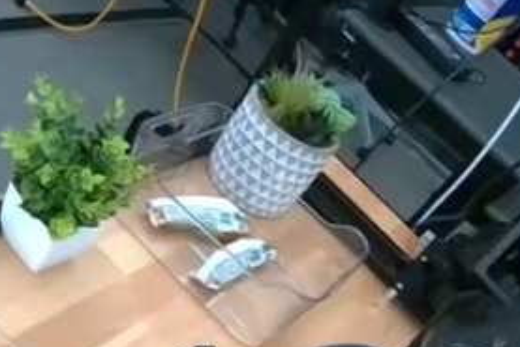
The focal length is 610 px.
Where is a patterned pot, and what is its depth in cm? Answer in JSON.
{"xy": [267, 165], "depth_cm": 75.4}
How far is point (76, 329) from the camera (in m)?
0.550
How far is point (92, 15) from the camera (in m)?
2.603
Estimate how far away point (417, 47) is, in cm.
118.9
